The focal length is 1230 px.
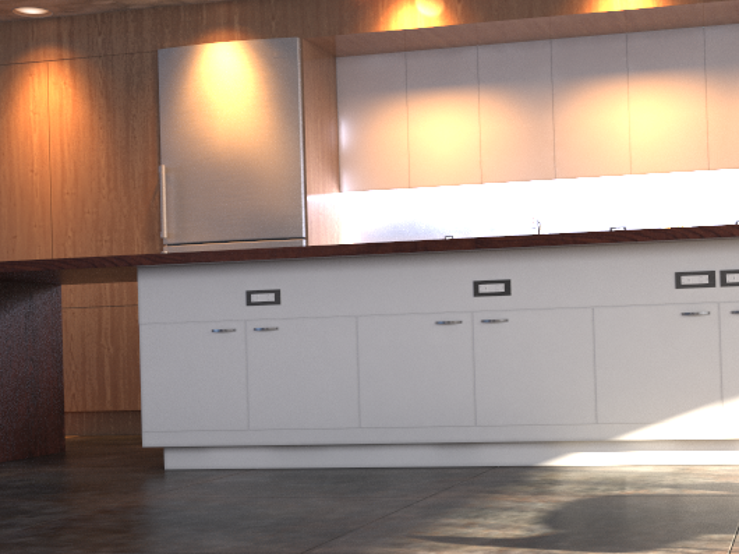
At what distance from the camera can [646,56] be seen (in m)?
7.62

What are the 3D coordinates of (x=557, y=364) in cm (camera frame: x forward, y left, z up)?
(507, -77, -36)

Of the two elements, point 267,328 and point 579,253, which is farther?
point 267,328

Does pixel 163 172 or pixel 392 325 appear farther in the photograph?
pixel 163 172

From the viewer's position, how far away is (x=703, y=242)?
4.88m

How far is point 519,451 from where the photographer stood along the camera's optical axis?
5.17m

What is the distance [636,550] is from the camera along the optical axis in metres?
3.01

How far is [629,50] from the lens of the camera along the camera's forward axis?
7662 mm

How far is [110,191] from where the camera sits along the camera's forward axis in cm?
824

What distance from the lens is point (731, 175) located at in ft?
25.1

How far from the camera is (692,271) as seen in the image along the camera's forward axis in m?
4.89

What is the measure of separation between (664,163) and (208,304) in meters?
3.30

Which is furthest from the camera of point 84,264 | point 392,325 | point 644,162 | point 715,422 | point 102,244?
point 102,244

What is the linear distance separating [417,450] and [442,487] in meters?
0.80

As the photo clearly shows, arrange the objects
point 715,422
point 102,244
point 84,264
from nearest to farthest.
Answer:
1. point 715,422
2. point 84,264
3. point 102,244

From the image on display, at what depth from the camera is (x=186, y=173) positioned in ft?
26.3

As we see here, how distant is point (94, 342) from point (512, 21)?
3.36 metres

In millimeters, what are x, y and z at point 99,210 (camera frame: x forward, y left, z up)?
(8267, 1710, 425)

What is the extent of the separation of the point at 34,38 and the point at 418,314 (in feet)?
14.2

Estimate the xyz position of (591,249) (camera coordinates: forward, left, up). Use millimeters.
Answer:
(5033, -914, 117)

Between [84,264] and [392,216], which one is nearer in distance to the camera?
[84,264]

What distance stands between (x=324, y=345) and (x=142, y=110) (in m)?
3.31

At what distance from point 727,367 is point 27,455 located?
3750 mm
